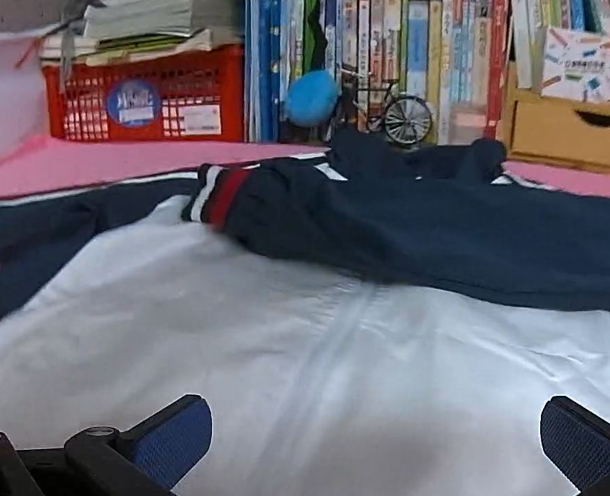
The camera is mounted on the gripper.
### What's the camera's distance to the spot at <44, 86>? (Unit: cm) Digits only.
77.4

### Would the spot at <106, 490> be farther from the viewpoint than the spot at <445, 289>?
No.

### I want the one farther from the camera, the spot at <536, 90> or the spot at <366, 350>.
spot at <536, 90>

### Range to the spot at <380, 271>? (Unit: cm) Digits only.
30.2

